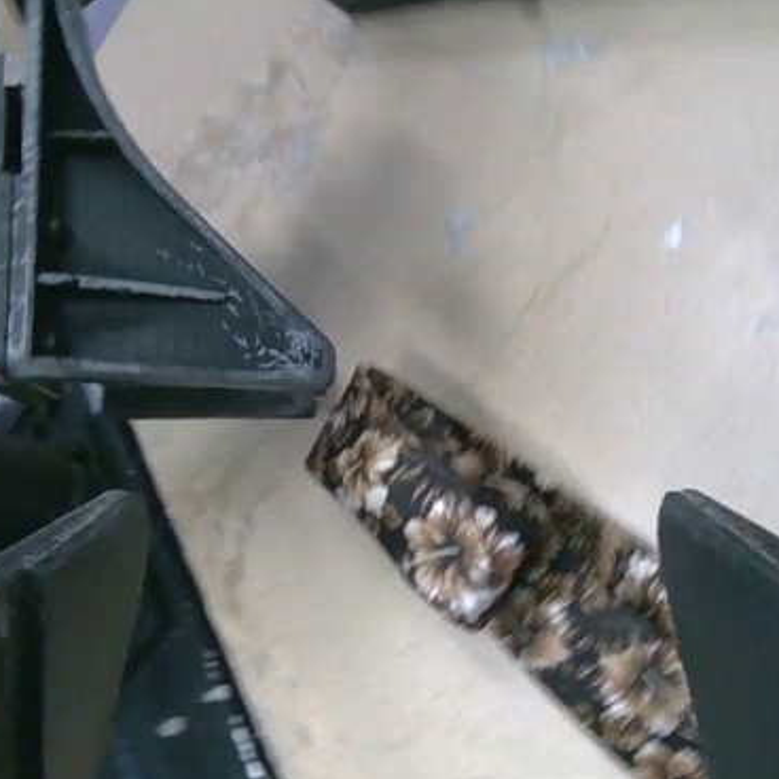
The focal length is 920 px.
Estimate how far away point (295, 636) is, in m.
0.341
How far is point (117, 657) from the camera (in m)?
0.133
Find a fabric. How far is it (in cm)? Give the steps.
Pixel: (509, 553)
Edges: (502, 645), (608, 519)
Size in pixels = sqrt((608 - 502)**2 + (645 - 519)**2) = 165 px
True size ~ 4.9 cm
Depth = focal length * true size / size in pixels = 920 * 4.9 / 165 = 27.3 cm
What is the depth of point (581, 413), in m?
0.274
